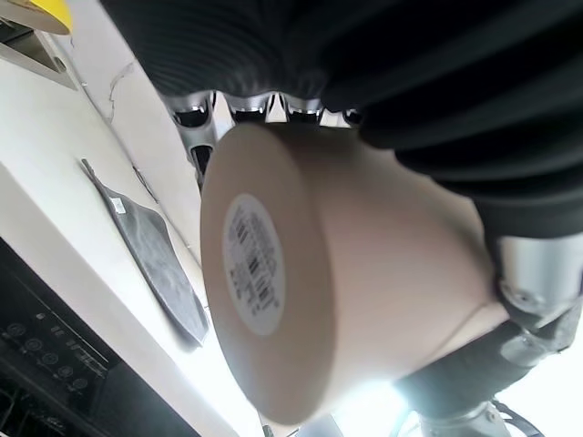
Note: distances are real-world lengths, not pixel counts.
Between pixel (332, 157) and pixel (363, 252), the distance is 30 millimeters.
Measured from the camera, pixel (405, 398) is 168 millimeters away.
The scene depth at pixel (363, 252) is 74 millimeters.
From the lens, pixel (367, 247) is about 75 millimeters away.
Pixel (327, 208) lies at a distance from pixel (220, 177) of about 56 millimeters.
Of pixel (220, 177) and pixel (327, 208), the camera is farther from pixel (220, 177).
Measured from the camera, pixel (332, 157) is 83 millimeters away.
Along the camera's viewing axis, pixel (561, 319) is 120 millimeters out.
